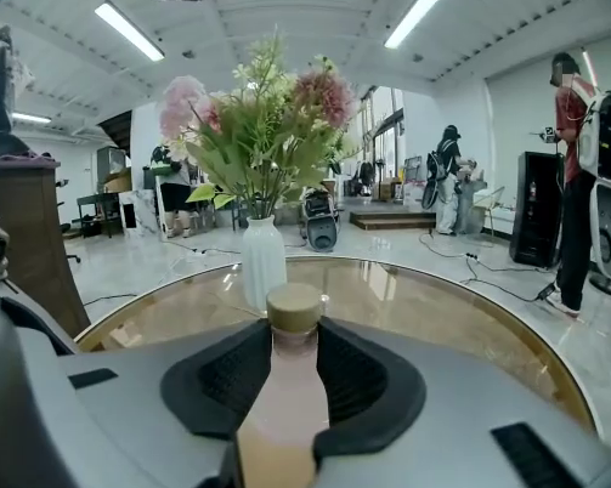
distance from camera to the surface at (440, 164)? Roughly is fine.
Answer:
7 feet
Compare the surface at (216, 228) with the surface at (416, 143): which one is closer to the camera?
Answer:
the surface at (216, 228)
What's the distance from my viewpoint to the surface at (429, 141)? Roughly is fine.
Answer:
10 feet
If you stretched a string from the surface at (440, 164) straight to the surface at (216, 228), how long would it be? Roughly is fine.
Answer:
12 feet
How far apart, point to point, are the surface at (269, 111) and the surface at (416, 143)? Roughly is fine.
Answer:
15 feet
